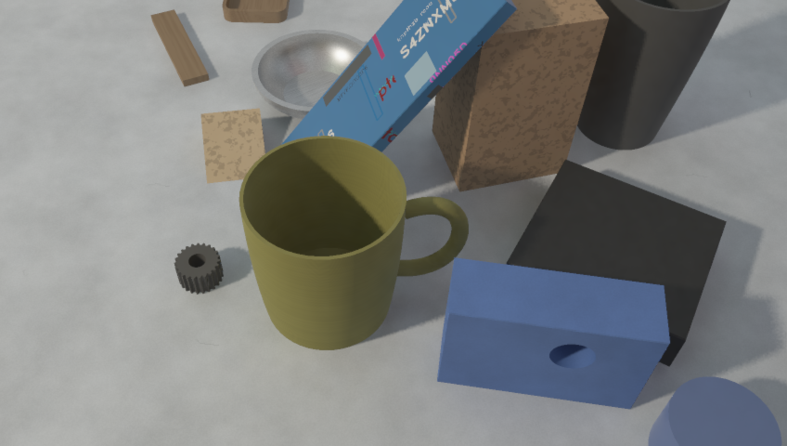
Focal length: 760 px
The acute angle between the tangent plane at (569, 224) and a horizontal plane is 0°.
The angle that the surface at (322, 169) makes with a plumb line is 1°.
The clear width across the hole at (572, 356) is 2.3 cm.
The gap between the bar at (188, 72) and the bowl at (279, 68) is 4.3 cm.
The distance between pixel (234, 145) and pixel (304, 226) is 10.3 cm.
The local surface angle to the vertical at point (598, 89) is 6°.
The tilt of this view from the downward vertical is 40°.
